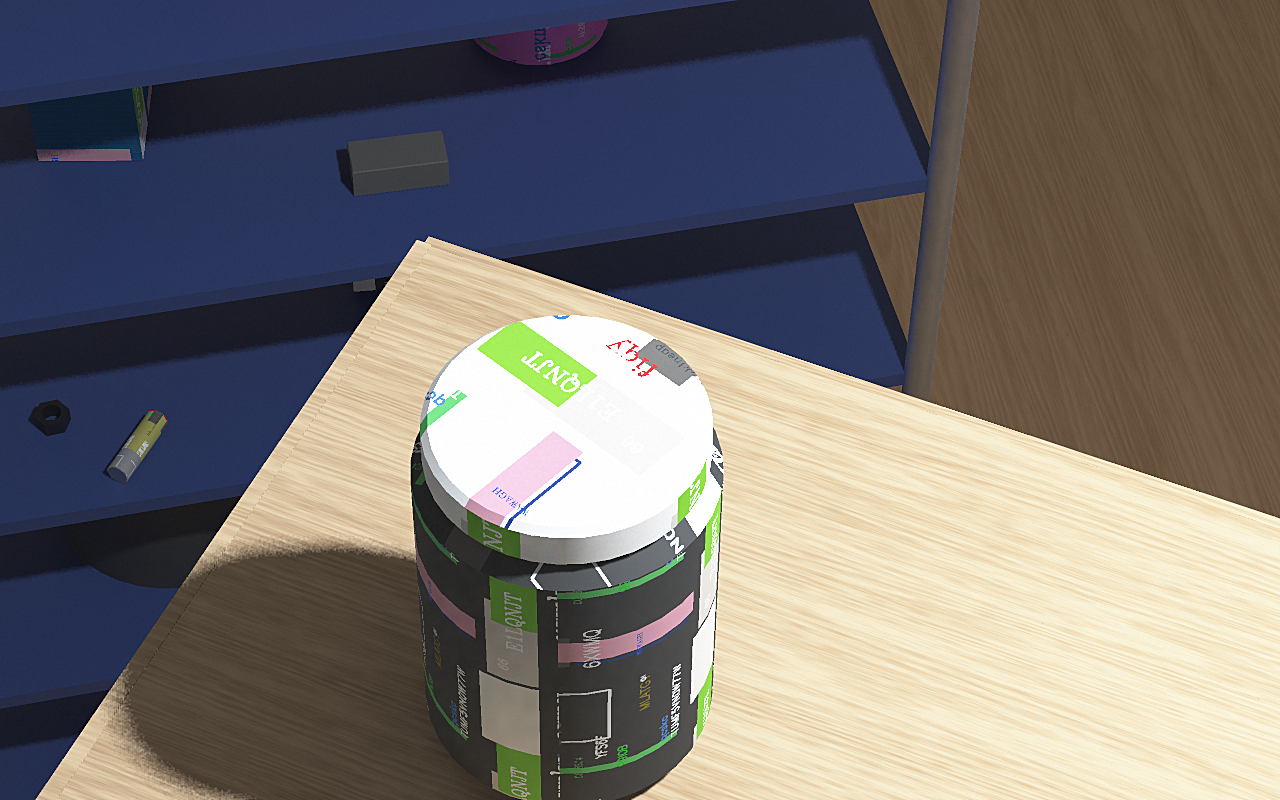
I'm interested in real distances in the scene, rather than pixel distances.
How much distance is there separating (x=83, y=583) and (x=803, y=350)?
505 mm

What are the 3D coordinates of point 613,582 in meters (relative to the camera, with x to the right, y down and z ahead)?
(-0.007, 0.048, 0.792)

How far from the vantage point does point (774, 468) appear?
95.8 centimetres

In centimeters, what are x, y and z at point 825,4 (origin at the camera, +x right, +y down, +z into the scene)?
(11.5, -24.5, 187.9)

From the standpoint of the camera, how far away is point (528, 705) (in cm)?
83.2

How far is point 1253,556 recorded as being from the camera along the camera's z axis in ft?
3.075

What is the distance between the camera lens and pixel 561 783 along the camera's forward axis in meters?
0.858

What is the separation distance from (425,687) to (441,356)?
14.2 cm

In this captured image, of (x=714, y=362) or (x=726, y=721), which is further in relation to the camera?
(x=714, y=362)

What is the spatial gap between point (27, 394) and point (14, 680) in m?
0.198

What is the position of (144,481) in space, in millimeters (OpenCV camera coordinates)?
(-302, 50, 1845)

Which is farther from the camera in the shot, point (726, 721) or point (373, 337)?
point (373, 337)

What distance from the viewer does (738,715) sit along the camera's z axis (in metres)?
0.896

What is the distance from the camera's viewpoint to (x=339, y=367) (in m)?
0.983

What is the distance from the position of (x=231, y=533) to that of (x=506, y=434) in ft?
0.554

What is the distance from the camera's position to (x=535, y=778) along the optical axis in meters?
0.858

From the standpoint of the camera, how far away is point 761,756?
0.886 meters

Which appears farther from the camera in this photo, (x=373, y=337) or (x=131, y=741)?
(x=373, y=337)

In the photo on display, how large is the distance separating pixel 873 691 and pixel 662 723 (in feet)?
0.263

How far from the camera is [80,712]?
2.152 metres

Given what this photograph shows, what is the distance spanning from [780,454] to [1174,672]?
0.143 meters
